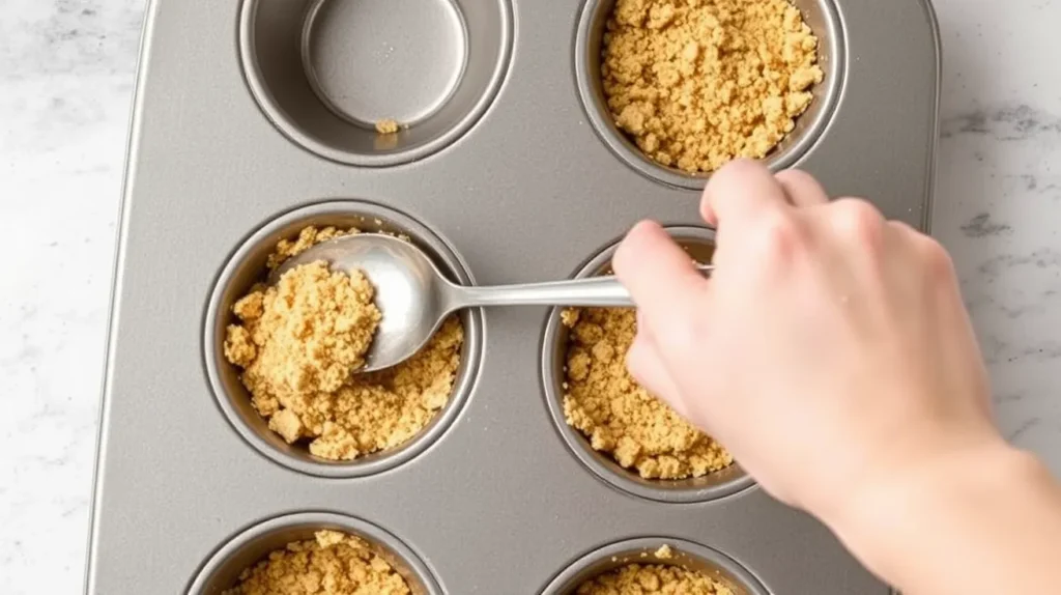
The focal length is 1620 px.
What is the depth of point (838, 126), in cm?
43.8
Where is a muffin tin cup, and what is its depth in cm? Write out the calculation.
Position in the image: (256, 273)
Edges: (285, 465), (368, 202)
Apparent span = sqrt((368 - 285)^2 + (465 - 202)^2) = 276 px
Actual span: about 7.3 cm
Distance = focal length * actual span / apparent span = 1620 * 7.3 / 276 = 42.8 cm
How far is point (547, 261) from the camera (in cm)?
43.3
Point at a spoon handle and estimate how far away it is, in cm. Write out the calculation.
Position in the image: (553, 292)
Edges: (455, 300), (712, 270)
Apparent span = sqrt((712 - 455)^2 + (300 - 270)^2) = 259 px
Actual span: about 6.4 cm
Distance = focal length * actual span / apparent span = 1620 * 6.4 / 259 = 40.0 cm
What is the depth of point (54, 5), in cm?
48.5
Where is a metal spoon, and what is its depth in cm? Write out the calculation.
Position in the image: (435, 293)
Edges: (269, 278), (712, 268)
Apparent span = sqrt((712 - 269)^2 + (278 - 268)^2) = 443 px
Actual span: about 11.7 cm
Distance = focal length * actual span / apparent span = 1620 * 11.7 / 443 = 42.8 cm
